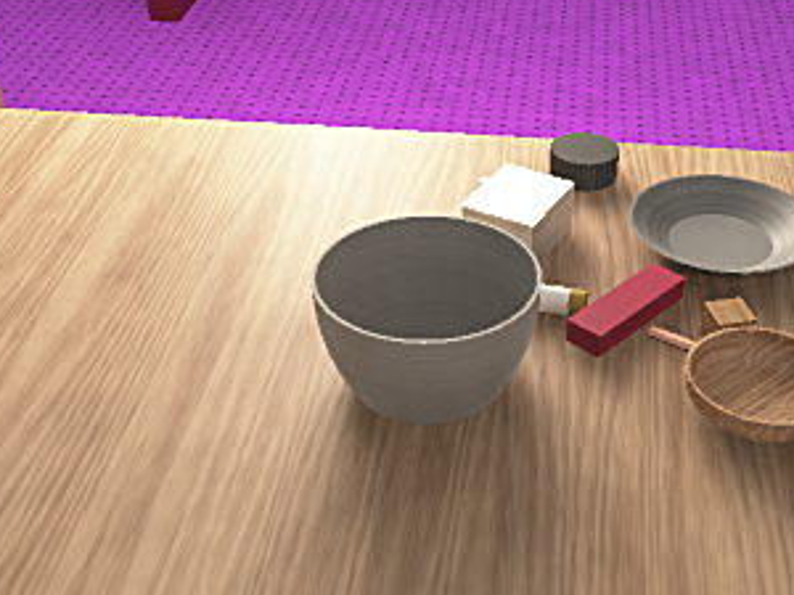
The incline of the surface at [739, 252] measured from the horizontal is 1 degree.
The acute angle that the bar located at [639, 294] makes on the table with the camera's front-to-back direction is 47 degrees.
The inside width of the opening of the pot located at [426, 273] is 134 mm.
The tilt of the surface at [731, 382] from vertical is 89 degrees.
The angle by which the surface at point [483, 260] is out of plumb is 8 degrees.
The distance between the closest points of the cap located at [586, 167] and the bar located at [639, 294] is 135 mm.
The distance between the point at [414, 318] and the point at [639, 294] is 154 mm.
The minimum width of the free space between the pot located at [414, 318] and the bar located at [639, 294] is 37 mm.
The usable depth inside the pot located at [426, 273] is 74 mm.
